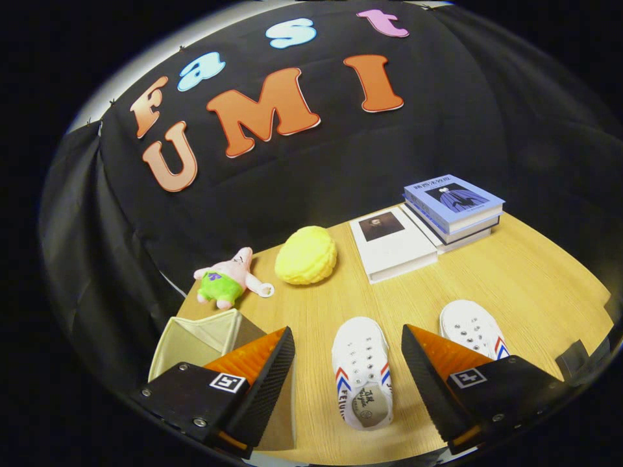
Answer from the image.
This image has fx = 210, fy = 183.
pixel (x=244, y=384) depth:
68mm.
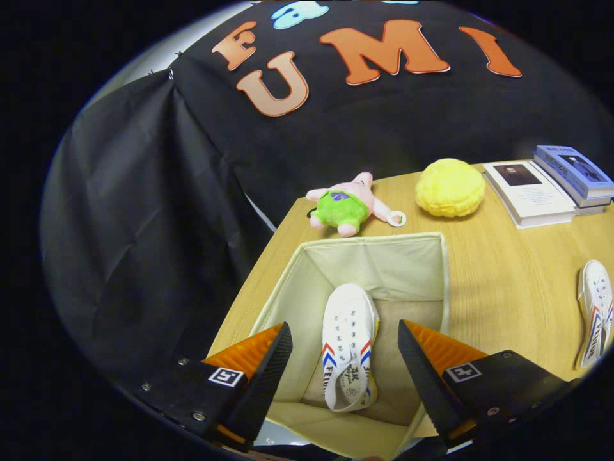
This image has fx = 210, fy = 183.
pixel (x=254, y=221) depth:
1113mm.
